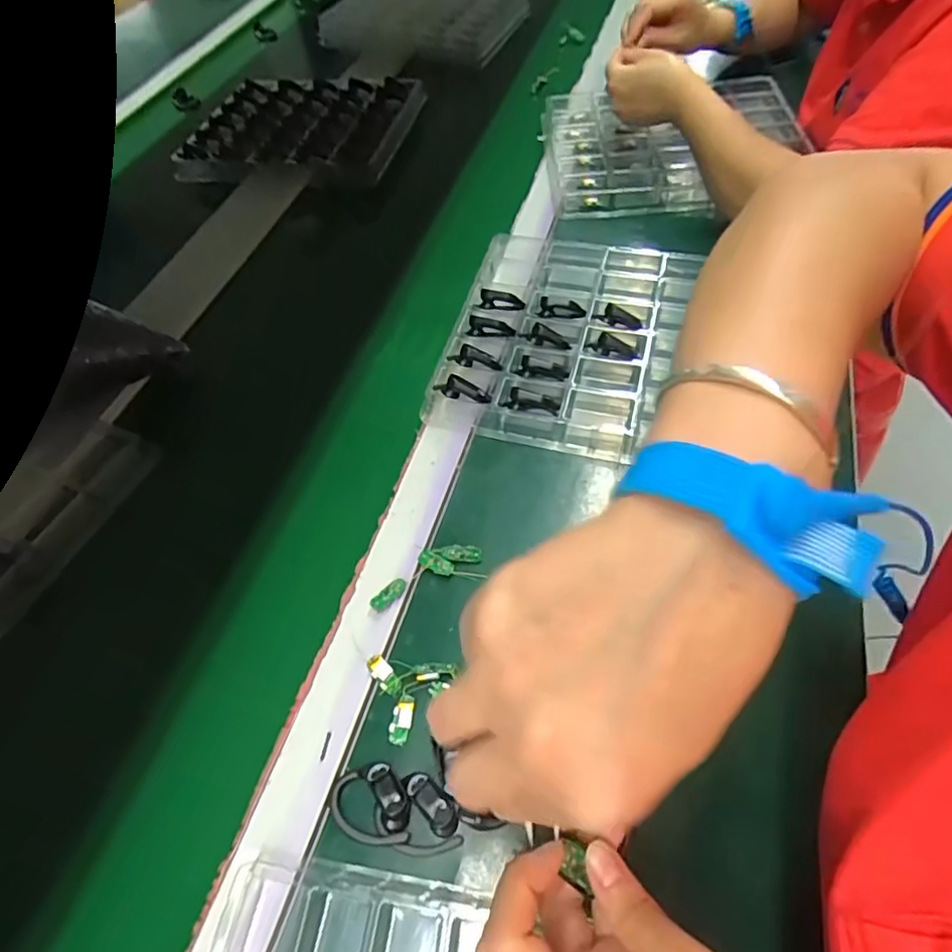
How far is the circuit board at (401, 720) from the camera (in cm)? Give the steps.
Opposite edges: (408, 695), (395, 745)
Real size: about 3.3 cm
Apparent size = sqrt((408 - 395)^2 + (745 - 695)^2) = 52 px
Focal length: about 570 px
Depth = focal length * real size / apparent size = 570 * 3.3 / 52 = 36.2 cm
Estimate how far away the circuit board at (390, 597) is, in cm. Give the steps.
Opposite edges: (372, 609), (405, 581)
Real size: about 3.1 cm
Apparent size = sqrt((405 - 372)^2 + (609 - 581)^2) = 43 px
Depth = focal length * real size / apparent size = 570 * 3.1 / 43 = 41.1 cm
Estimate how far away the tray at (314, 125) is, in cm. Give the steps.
Opposite edges: (190, 133), (409, 131)
Real size: about 28.9 cm
Apparent size = sqrt((409 - 190)^2 + (133 - 131)^2) = 219 px
Depth = focal length * real size / apparent size = 570 * 28.9 / 219 = 75.2 cm
